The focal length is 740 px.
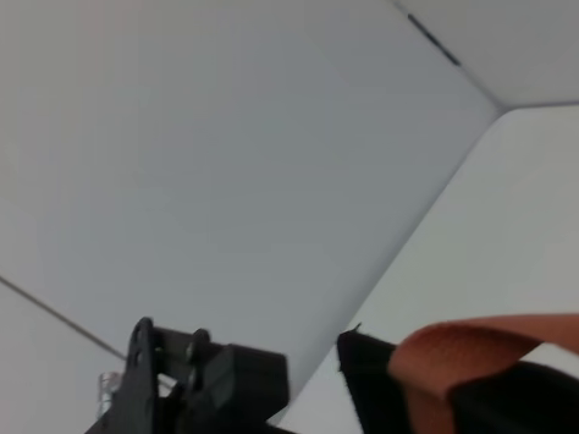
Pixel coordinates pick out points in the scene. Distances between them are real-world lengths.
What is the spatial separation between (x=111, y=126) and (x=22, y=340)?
194mm

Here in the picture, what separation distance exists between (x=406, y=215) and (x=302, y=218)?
10.4cm

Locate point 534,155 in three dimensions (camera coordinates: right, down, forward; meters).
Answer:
(0.206, -0.051, 0.630)

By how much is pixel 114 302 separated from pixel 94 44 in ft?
0.717

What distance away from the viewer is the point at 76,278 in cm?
62.8

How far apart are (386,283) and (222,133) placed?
0.204 m

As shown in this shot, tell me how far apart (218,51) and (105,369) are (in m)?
0.294

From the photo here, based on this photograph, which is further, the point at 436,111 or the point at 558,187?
the point at 436,111

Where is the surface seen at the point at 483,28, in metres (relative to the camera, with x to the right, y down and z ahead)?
(0.163, -0.158, 0.631)

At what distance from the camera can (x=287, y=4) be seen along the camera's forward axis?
0.659 metres

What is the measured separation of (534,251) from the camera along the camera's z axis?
549 millimetres

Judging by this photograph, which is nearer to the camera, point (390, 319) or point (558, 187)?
point (558, 187)

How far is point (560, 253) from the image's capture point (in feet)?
1.730

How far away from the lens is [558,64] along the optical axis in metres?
0.606

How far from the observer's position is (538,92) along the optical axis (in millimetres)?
658

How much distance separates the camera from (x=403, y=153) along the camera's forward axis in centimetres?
70.4

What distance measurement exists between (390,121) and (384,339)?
205 millimetres

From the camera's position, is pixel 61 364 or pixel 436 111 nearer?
pixel 61 364

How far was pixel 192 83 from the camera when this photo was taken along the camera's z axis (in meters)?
0.641

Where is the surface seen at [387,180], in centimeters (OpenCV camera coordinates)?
(9.3, -3.5, 70.2)

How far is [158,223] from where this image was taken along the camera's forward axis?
2.114ft
